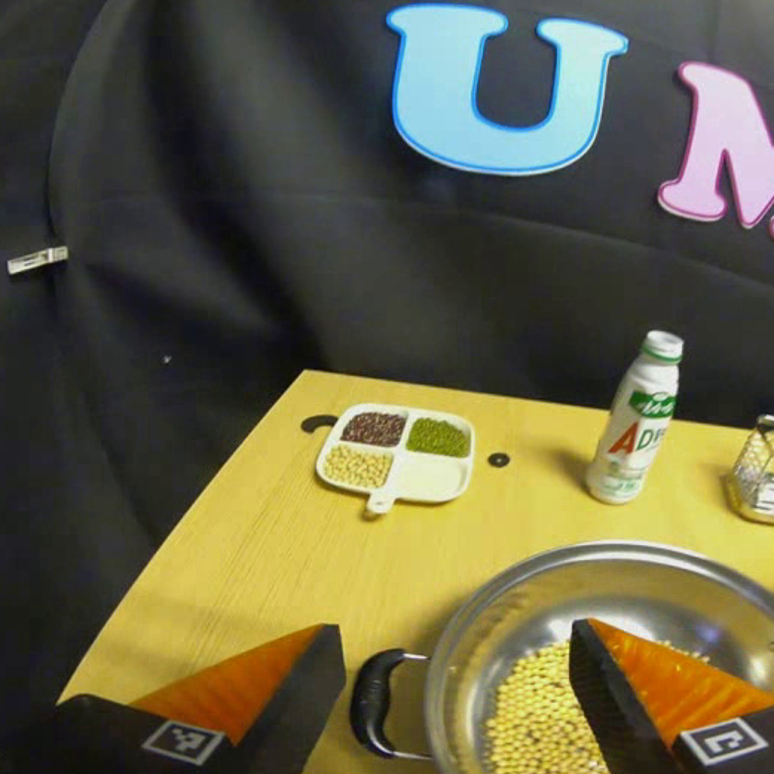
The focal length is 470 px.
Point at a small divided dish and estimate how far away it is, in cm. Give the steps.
Location: (388, 458)
Opposite edges: (320, 449), (470, 473)
Apparent size = sqrt((470 - 320)^2 + (473 - 449)^2) = 152 px
Actual size: about 15.8 cm
Distance = focal length * actual size / apparent size = 470 * 15.8 / 152 = 48.9 cm
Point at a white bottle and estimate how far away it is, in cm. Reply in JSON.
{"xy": [645, 394], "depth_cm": 42.0}
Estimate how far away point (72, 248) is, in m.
0.507
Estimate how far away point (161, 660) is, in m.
0.234
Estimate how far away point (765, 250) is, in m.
0.605
